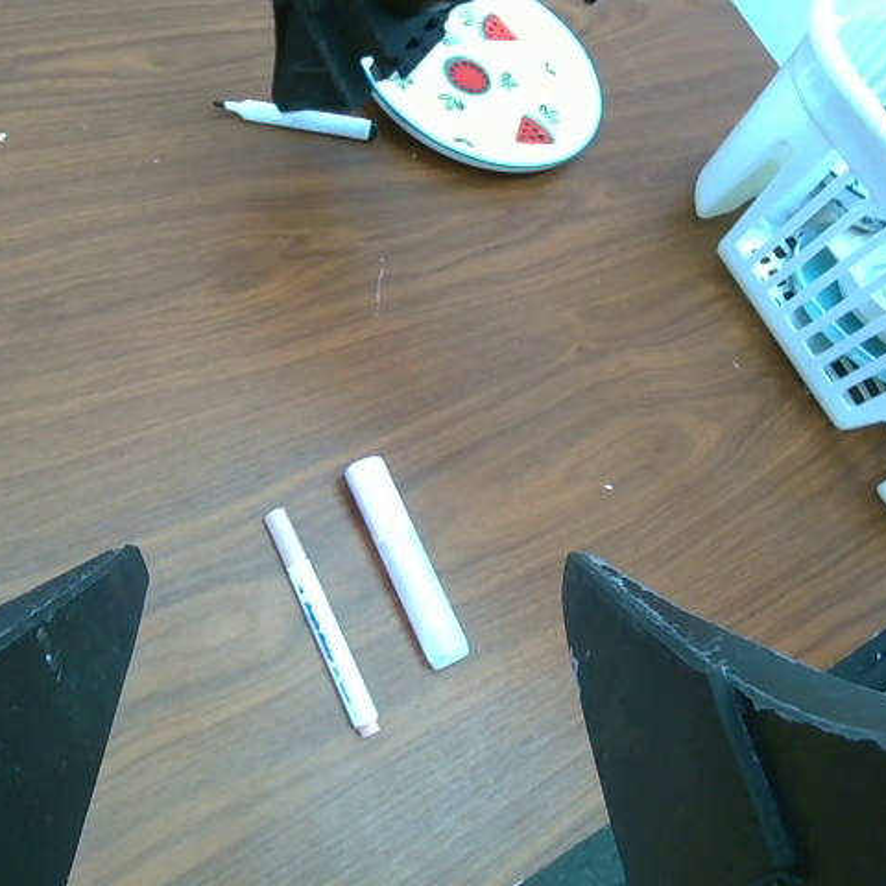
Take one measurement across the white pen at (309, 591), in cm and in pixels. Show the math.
Actual size ≈ 12.3 cm
Edges: (274, 510), (371, 733)
Apparent size = sqrt((371 - 274)^2 + (733 - 510)^2) = 243 px
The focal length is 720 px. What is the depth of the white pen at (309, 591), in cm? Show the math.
Depth = focal length * actual size / apparent size = 720 * 12.3 / 243 = 36.4 cm
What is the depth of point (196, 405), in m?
0.397
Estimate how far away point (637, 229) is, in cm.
55.3
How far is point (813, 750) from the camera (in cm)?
6.3
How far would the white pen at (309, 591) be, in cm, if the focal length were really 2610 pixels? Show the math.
Depth = focal length * actual size / apparent size = 2610 * 12.3 / 243 = 132.1 cm
